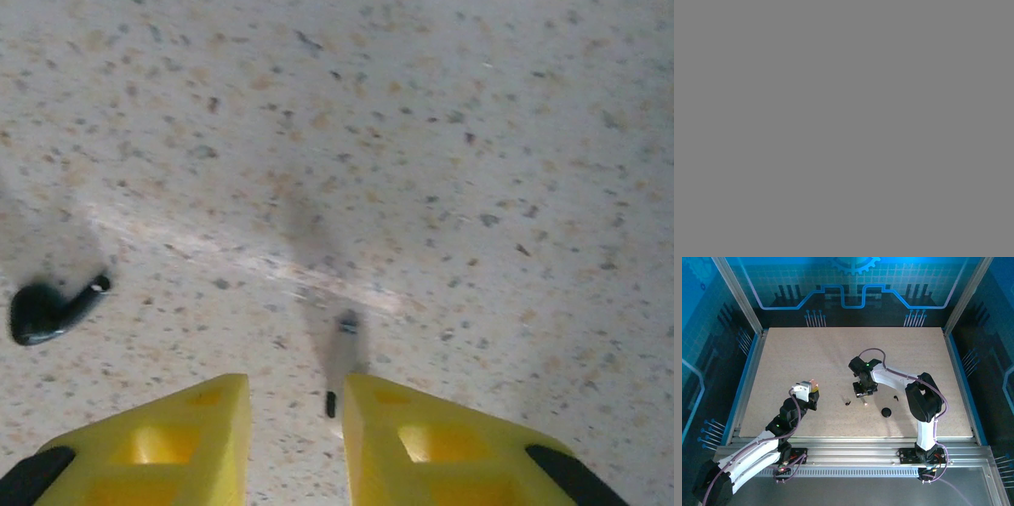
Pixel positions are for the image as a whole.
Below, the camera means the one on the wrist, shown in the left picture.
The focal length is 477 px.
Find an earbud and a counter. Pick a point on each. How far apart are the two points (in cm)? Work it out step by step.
Earbud: pixel (50, 310), depth: about 13.5 cm
Counter: pixel (408, 105), depth: about 10.7 cm
Gap across the image: about 10.8 cm
Depth gap = 13.5 - 10.7 = 2.8 cm
Distance = sqrt(gap across the image^2 + depth gap^2) = sqrt(10.8^2 + 2.8^2) = 11.2 cm
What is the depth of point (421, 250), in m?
0.120
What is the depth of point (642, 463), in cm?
13.6
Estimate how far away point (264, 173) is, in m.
0.117
